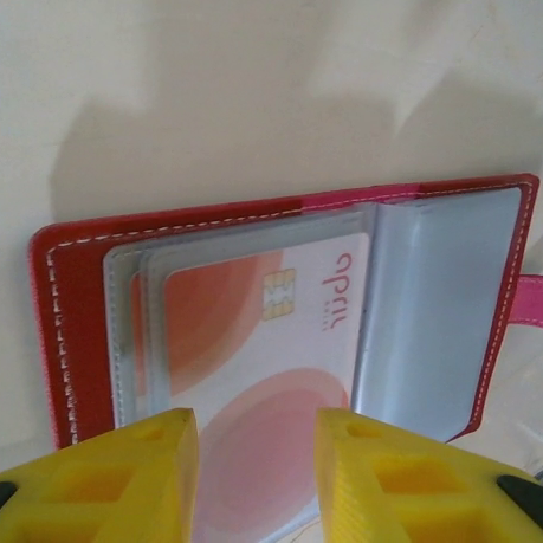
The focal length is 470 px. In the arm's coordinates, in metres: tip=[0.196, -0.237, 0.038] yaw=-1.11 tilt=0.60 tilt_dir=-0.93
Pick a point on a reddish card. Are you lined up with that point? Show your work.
Reddish card: at (259, 342)
Going straight down, the gripper lands at: (219, 395)
Offset right in the picture: about 0.011 m
Offset up in the picture: about 0.010 m
Picture right, in the arm's axes = (cos(yaw), sin(yaw)) = (cos(-1.11), sin(-1.11)) = (0.445, -0.896)
Picture up, in the arm's axes = (-sin(yaw), cos(yaw)) = (0.896, 0.445)
Move = offset right * picture right + offset up * picture up = 0.011 * (0.445, -0.896) + 0.010 * (0.896, 0.445) = (0.014, -0.005) m
Target = tip + move = (0.196, -0.237) + (0.014, -0.005) = (0.210, -0.242) m
Length of the move = sqrt(0.014^2 + (-0.005)^2) = 0.015 m
Lined up (within 0.02 m)? 0.015 < 0.02, so yes
